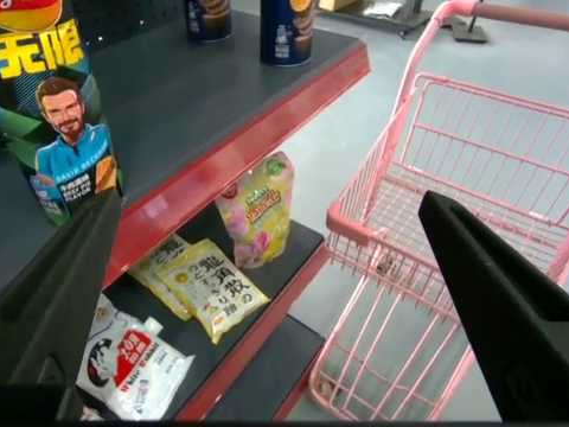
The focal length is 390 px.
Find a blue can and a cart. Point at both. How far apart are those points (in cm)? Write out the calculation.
Blue can: pixel (293, 19), depth ≈ 44.5 cm
Cart: pixel (408, 361), depth ≈ 110.5 cm
Gap in the image plane ≈ 75.2 cm
Depth gap = 110.5 − 44.5 = 66.0 cm
Total distance = √(gap in the image plane² + depth gap²) = √(75.2² + 66.0²) = 100.1 cm
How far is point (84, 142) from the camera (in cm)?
25.6
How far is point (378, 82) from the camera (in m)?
2.339
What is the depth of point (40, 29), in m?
0.211
